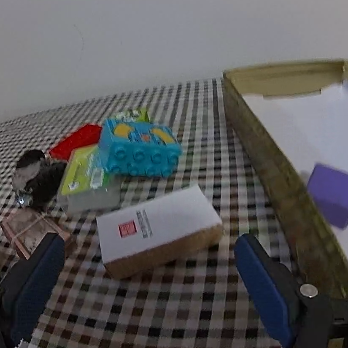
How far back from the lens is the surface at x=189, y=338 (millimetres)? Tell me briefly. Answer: Somewhere near 129 millimeters.
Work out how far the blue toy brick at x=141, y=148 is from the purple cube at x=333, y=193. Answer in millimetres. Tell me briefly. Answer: 152 millimeters
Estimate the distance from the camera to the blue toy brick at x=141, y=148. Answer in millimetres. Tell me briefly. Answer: Estimated at 213 millimeters.
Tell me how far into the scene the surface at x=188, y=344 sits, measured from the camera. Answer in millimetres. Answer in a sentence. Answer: The camera is 125 millimeters from the surface at x=188, y=344.
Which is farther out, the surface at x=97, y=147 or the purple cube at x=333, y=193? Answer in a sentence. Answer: The surface at x=97, y=147 is more distant.
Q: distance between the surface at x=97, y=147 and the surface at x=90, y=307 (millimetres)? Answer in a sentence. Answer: I get 160 millimeters.
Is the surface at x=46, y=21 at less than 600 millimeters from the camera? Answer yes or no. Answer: Yes.
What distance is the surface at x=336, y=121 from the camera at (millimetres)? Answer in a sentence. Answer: Its depth is about 253 millimeters.
